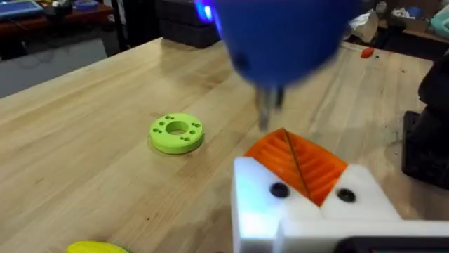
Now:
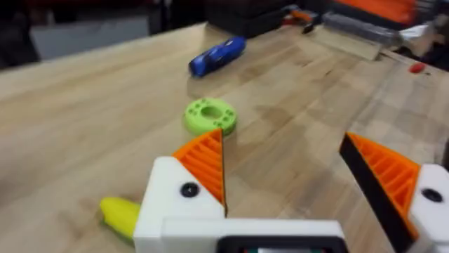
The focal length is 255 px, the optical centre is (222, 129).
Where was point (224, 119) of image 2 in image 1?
[191, 132]
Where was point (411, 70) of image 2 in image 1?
[362, 56]
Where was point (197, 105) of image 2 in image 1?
[161, 123]
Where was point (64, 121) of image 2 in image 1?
[18, 164]
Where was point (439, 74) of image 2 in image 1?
[387, 56]
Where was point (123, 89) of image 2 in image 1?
[81, 119]
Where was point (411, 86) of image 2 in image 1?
[364, 70]
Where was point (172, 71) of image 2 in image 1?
[131, 91]
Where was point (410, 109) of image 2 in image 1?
[367, 92]
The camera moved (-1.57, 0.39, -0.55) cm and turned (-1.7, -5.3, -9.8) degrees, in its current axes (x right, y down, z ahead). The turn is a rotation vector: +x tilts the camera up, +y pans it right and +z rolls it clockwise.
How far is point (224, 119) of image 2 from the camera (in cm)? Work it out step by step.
In image 1: (191, 132)
Lens distortion: small
Without the rotation = (191, 132) rotated by (1.7, 5.3, 9.8) degrees = (215, 121)
Shift in x = 215 - 224 = -9 px, too small to triangulate
Depth: about 43.2 cm
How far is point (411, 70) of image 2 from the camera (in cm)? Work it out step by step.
In image 1: (362, 56)
Lens distortion: small
Without the rotation = (362, 56) rotated by (1.7, 5.3, 9.8) degrees = (408, 72)
Shift in x = 408 - 411 = -3 px, too small to triangulate
Depth: about 73.5 cm
